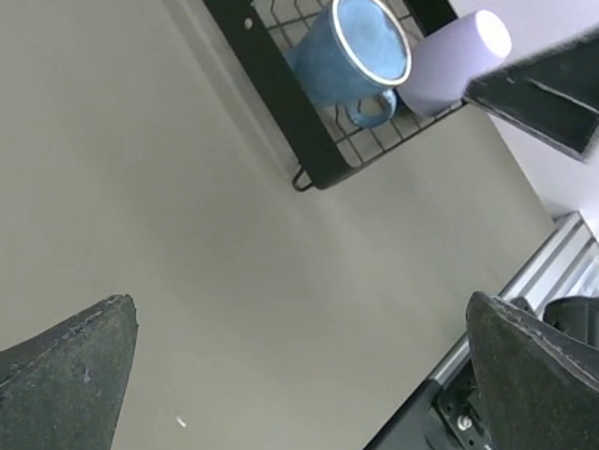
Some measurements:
The blue mug lies ahead of the gripper tips, along the gripper axis, by 336 mm.
The lateral offset of the dish rack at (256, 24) from the gripper fingertips is 38 mm to the left.
The z-distance from the camera to the dish rack is 491 mm.
In this image, the blue mug sits on the gripper's right.
